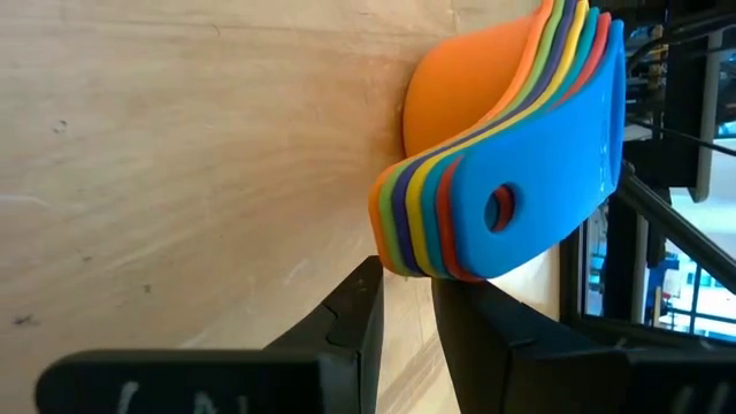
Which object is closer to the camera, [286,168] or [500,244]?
[500,244]

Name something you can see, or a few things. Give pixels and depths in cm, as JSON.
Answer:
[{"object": "top blue handle", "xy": [541, 173], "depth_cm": 8.5}, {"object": "stacked handles", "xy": [401, 255], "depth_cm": 7.5}]

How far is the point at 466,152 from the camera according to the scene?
73 mm

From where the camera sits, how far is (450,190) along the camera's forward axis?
0.069 metres

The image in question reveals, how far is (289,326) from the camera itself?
0.102 metres

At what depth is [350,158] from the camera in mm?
116

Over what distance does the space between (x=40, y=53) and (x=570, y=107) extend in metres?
0.108

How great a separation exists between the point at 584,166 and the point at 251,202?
0.287ft

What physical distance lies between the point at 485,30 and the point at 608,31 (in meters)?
0.038

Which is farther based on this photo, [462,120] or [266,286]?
[462,120]

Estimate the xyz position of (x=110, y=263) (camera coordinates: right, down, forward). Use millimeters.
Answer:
(-48, 10, 68)

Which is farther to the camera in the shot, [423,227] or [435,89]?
[435,89]

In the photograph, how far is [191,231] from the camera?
79 millimetres

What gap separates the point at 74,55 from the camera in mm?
61

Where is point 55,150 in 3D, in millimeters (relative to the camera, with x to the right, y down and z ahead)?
(-52, -10, 60)

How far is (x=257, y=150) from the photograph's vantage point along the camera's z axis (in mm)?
90

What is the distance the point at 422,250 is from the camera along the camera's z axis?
73 millimetres

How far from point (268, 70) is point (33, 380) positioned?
75 mm
